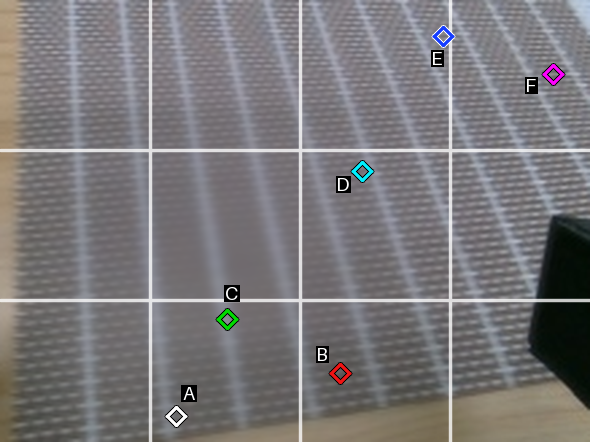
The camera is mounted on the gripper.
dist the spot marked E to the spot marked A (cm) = 11.8
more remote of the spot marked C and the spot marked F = spot marked F
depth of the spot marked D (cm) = 13.3
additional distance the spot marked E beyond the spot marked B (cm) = 5.0
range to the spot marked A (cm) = 9.9
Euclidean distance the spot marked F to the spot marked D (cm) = 6.4
